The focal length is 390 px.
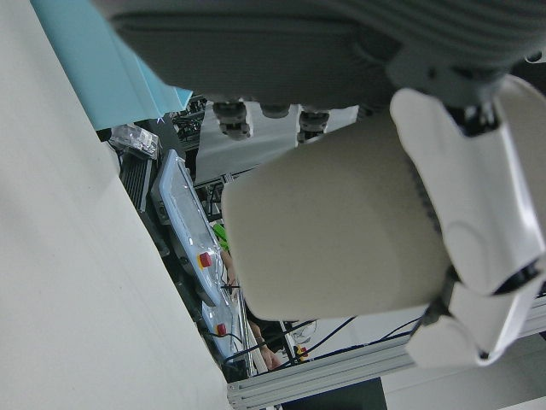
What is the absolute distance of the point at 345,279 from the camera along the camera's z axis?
108mm

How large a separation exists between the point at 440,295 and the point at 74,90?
51.9 cm

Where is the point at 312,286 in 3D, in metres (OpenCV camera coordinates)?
(0.011, 0.023, 0.111)

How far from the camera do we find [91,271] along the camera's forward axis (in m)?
0.415

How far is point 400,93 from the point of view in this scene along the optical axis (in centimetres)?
7.9

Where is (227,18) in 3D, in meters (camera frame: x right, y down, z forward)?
(-0.009, -0.035, 0.075)

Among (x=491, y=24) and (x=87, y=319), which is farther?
(x=87, y=319)

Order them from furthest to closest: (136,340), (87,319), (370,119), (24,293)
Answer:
(136,340) > (87,319) > (24,293) > (370,119)

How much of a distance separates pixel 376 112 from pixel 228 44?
0.179 feet

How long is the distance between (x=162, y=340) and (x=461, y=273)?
52.2 cm

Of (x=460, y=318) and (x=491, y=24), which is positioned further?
(x=460, y=318)

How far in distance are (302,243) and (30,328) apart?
291mm

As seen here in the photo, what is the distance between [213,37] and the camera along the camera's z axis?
7.8cm

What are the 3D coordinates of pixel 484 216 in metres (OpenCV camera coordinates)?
(0.041, 0.003, 0.077)

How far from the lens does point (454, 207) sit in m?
0.081

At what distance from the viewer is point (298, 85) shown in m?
0.094

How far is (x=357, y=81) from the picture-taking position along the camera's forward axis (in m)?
0.092

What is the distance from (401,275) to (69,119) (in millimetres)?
461

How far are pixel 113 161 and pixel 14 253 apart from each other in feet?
1.494

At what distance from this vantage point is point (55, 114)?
1.412 ft

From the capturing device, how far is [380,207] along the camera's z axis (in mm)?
105

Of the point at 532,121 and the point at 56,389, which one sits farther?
the point at 56,389

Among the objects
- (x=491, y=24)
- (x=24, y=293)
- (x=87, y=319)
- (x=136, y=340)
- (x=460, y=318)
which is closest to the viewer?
(x=491, y=24)
